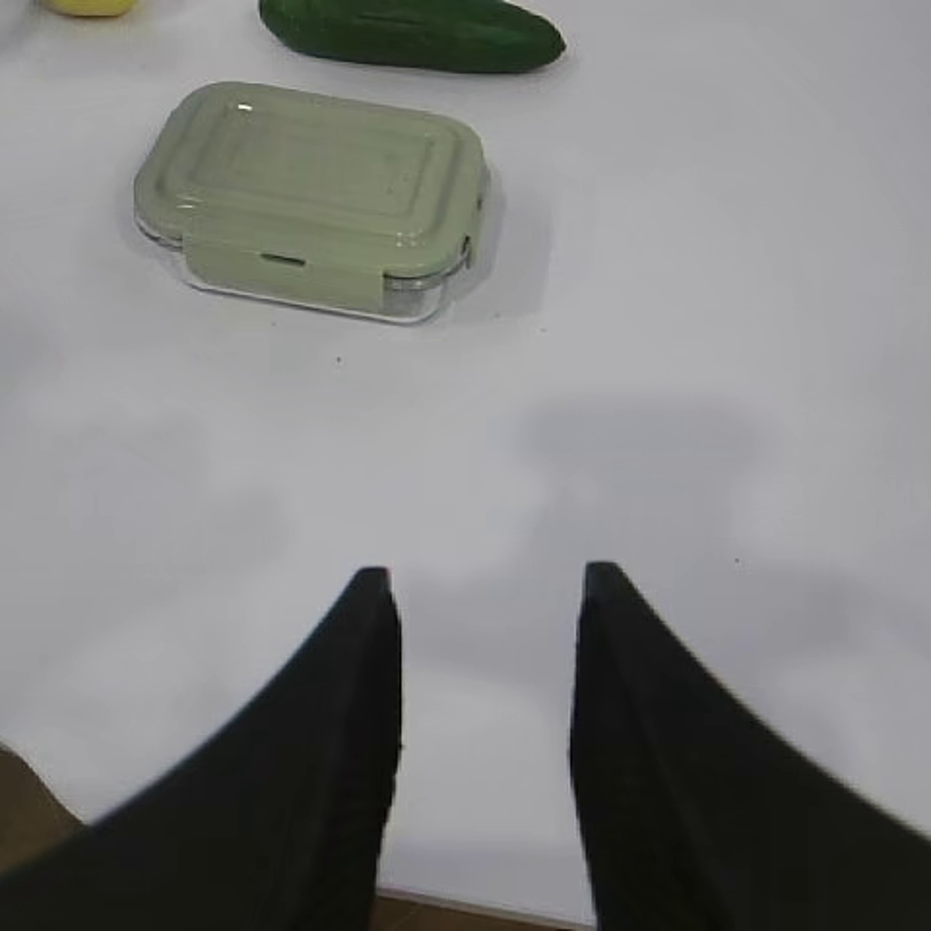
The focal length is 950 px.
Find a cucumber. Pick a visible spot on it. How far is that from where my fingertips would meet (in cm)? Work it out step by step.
Where the fingertips would meet: at (482, 629), depth ≈ 12.1 cm
Cucumber: at (472, 37), depth ≈ 53.6 cm
Forward = object depth - fingertip depth = 53.6 - 12.1 = 41.5 cm
Right of the fingertips ≈ -1.0 cm
Down from the fingertips ≈ -24.5 cm
Total distance = √(forward² + right² + down²) = √(41.5² + (-1.0)² + (-24.5)²) = 48.2 cm
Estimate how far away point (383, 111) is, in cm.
45.3
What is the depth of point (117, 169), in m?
0.50
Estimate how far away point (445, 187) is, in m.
0.43
